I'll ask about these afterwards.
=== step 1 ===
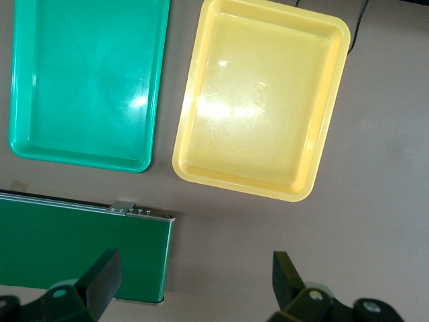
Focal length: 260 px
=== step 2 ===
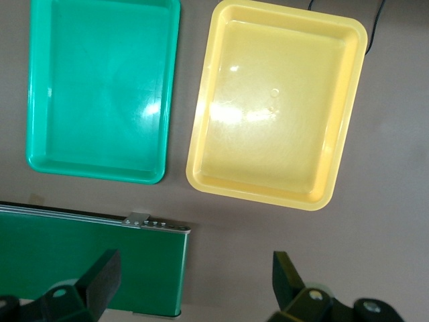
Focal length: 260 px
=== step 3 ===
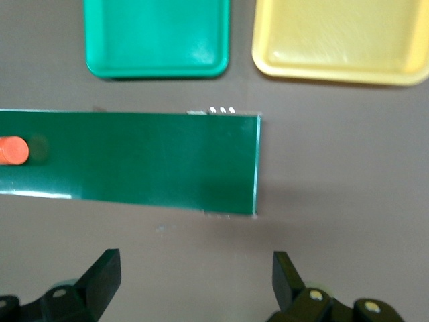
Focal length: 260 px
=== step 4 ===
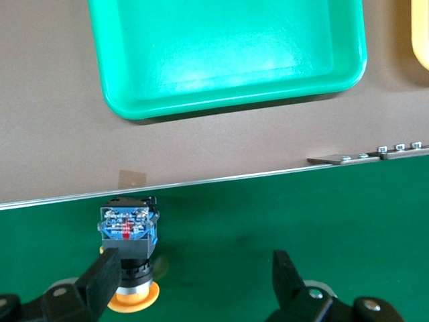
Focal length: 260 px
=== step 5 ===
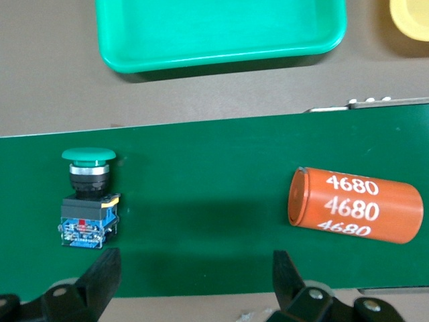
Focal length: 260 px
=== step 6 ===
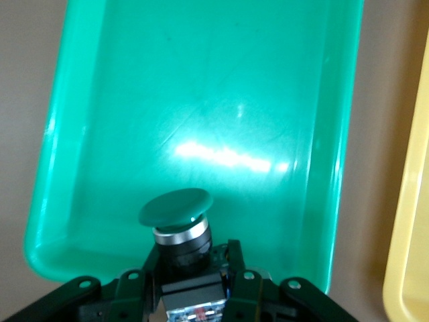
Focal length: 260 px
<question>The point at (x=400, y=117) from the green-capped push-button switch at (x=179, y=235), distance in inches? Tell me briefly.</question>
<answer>Just about 9 inches.</answer>
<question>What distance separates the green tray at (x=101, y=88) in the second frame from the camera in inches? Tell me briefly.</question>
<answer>It's about 19 inches away.</answer>
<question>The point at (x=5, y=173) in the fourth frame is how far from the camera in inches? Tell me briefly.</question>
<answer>Its depth is about 11 inches.</answer>
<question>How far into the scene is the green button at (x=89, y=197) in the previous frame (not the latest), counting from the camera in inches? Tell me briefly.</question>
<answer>Roughly 8 inches.</answer>
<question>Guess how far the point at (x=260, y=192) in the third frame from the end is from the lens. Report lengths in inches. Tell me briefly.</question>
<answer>I'd estimate 8 inches.</answer>
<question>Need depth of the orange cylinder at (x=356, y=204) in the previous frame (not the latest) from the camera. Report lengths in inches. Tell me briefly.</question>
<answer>Estimated at 7 inches.</answer>
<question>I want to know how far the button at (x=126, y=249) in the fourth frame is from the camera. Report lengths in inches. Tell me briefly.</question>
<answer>It's roughly 7 inches from the lens.</answer>
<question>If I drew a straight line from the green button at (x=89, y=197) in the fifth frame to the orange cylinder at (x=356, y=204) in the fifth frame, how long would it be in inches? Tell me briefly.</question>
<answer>About 8 inches.</answer>
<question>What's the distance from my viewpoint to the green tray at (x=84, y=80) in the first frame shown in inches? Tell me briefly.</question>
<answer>Looks like 19 inches.</answer>
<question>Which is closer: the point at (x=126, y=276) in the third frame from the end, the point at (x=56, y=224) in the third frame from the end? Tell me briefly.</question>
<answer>The point at (x=126, y=276) in the third frame from the end, I think.</answer>
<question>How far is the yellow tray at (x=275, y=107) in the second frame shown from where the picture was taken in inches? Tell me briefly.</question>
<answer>It's roughly 19 inches from the lens.</answer>
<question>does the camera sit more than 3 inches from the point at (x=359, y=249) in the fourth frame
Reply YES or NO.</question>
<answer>YES</answer>
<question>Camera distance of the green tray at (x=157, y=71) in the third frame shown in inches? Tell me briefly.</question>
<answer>I'd say 17 inches.</answer>
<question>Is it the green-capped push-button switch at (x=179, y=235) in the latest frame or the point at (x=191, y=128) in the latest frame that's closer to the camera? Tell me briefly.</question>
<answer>That would be the green-capped push-button switch at (x=179, y=235) in the latest frame.</answer>
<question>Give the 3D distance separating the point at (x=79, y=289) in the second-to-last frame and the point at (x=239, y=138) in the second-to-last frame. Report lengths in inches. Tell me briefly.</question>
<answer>My estimate is 6 inches.</answer>
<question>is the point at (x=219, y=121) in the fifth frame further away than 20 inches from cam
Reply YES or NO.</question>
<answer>NO</answer>
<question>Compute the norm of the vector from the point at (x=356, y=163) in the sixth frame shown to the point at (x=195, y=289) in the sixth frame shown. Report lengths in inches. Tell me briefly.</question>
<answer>The distance is about 7 inches.</answer>
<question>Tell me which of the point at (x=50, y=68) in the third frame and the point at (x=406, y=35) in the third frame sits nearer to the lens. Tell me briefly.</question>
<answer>The point at (x=406, y=35) in the third frame is closer to the camera.</answer>
